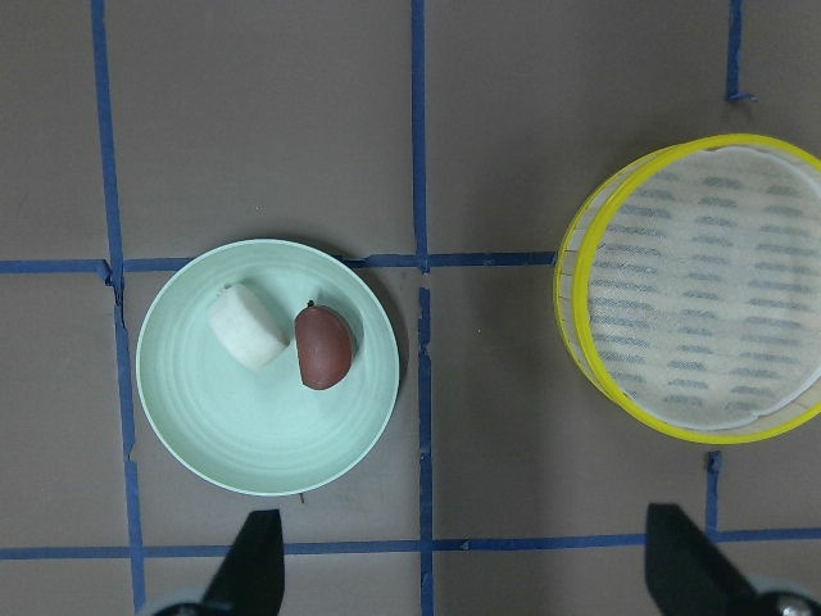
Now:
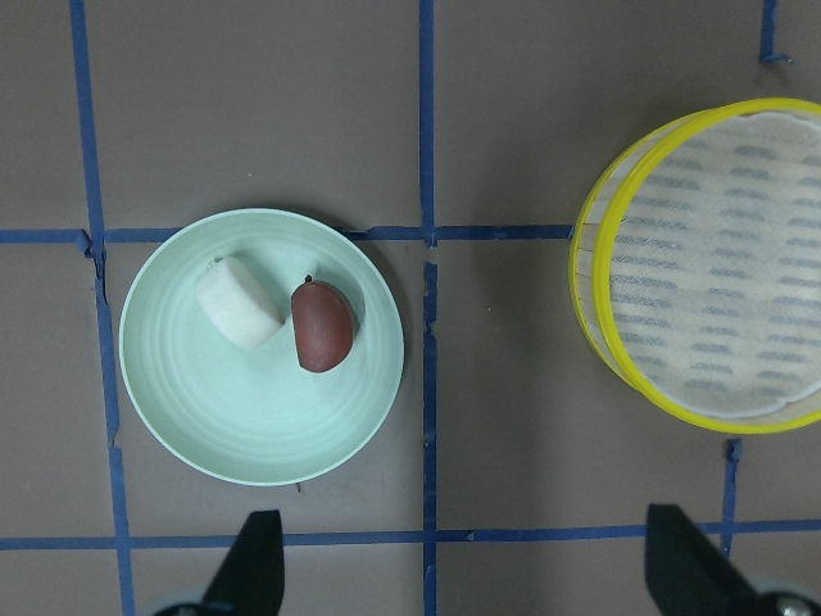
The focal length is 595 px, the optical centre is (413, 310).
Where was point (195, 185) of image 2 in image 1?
[207, 218]
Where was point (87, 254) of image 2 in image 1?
[107, 282]
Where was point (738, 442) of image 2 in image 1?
[717, 454]
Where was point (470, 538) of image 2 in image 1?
[464, 547]
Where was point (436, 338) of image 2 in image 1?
[430, 358]
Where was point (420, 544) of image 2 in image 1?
[417, 553]
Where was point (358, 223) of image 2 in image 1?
[356, 252]
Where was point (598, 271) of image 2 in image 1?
[577, 294]
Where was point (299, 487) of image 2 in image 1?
[302, 497]
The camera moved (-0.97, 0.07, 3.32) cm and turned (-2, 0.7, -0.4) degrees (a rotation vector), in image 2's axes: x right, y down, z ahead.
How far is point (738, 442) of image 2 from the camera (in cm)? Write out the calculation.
Match in image 1: (717, 454)
Lens distortion: small
Without the rotation = (717, 454) rotated by (2, -0.7, 0.4) degrees = (705, 433)
Disparity in x = 705 - 738 = -33 px
Pixels from centre = 705 - 413 = 292 px
Depth = (focal length × move right - pixels from centre × move ahead) / disparity = (595 × (-0.97) - 292 × 3.32) / (-33) = (-577.15 - 969.44) / (-33) = -1546.59 / (-33) = 46.9 cm
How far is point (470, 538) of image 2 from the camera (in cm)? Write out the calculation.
Match in image 1: (464, 547)
Lens distortion: small
Without the rotation = (464, 547) rotated by (2, -0.7, 0.4) degrees = (455, 523)
Disparity in x = 455 - 470 = -15 px
Pixels from centre = 455 - 413 = 42 px
Depth = (focal length × move right - pixels from centre × move ahead) / disparity = (595 × (-0.97) - 42 × 3.32) / (-15) = (-577.15 - 139.44) / (-15) = -716.59 / (-15) = 47.8 cm
